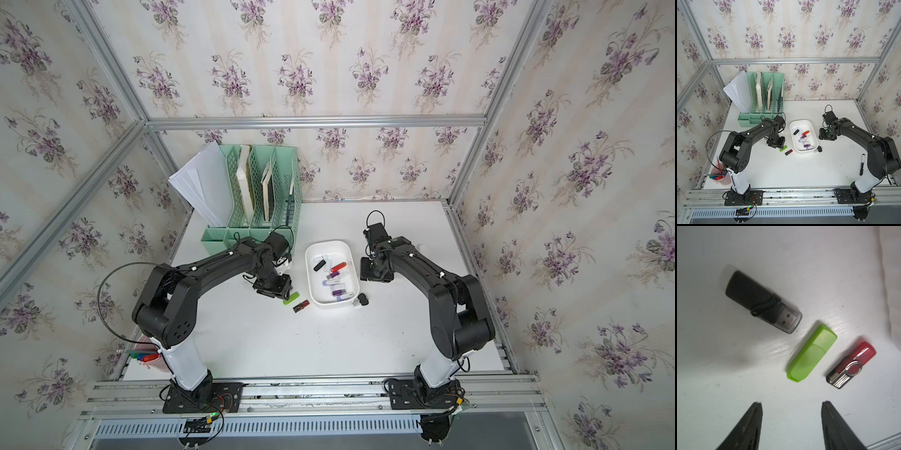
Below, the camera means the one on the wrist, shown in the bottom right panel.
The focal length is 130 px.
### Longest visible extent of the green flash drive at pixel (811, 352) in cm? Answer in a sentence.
Judging from the image, the green flash drive at pixel (811, 352) is about 5.9 cm long.

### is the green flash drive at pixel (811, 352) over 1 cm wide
yes

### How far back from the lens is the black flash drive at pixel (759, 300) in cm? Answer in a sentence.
The estimated depth of the black flash drive at pixel (759, 300) from the camera is 8.6 cm.

